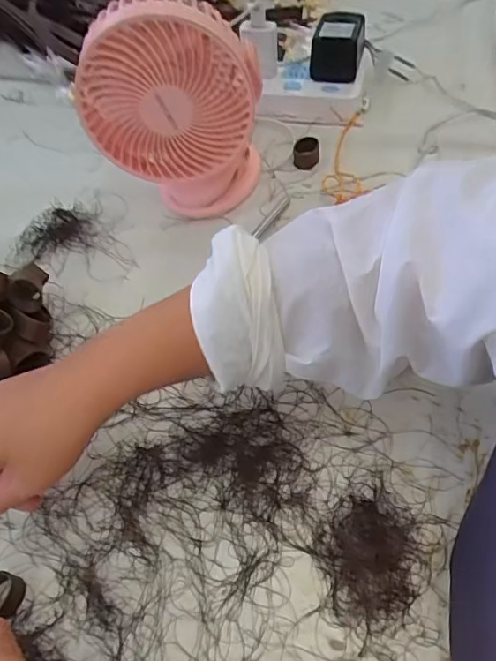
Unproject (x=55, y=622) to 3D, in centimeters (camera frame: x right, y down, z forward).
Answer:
(-12.6, 19.1, 32.3)

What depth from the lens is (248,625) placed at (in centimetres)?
30.9

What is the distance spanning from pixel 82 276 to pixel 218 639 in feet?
1.098

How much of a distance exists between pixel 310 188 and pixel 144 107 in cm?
18.7

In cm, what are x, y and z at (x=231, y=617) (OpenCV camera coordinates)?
(-1.1, 18.4, 31.4)

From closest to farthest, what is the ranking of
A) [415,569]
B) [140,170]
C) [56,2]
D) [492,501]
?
[492,501] → [415,569] → [140,170] → [56,2]

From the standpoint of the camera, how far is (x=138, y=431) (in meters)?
0.397

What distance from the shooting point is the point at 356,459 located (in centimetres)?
36.5

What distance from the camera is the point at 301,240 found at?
32.1 cm

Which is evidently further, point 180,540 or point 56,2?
point 56,2

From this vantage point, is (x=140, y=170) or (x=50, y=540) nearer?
(x=50, y=540)

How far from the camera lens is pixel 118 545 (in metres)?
0.348

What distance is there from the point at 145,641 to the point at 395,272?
0.898 feet

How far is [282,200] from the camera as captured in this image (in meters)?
0.519

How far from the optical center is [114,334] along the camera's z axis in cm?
30.2

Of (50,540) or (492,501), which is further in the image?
(50,540)

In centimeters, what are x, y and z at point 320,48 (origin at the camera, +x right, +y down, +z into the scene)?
(7.4, -28.3, 54.5)

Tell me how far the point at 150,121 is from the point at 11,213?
0.785 ft

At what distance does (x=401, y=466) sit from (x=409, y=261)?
0.160m

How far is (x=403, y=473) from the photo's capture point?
0.357 metres

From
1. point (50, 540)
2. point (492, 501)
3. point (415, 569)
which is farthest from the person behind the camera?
point (50, 540)

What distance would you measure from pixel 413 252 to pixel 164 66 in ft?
0.793

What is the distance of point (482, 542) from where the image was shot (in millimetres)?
253
